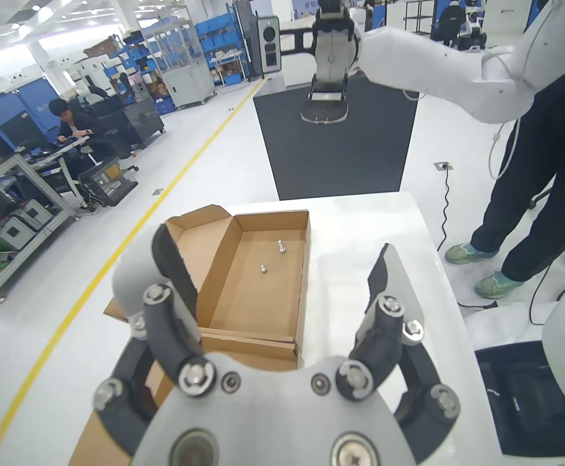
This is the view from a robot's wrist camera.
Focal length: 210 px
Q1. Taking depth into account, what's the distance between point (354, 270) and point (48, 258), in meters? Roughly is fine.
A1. approx. 3.07 meters

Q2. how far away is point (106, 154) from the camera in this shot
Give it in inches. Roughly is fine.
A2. approx. 104 inches

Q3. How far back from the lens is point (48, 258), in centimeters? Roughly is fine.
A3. approx. 209 centimeters

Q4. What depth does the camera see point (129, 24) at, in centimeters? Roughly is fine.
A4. approx. 474 centimeters

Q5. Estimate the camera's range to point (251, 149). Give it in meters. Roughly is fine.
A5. approx. 2.73 meters

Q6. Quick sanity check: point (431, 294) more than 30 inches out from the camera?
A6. no

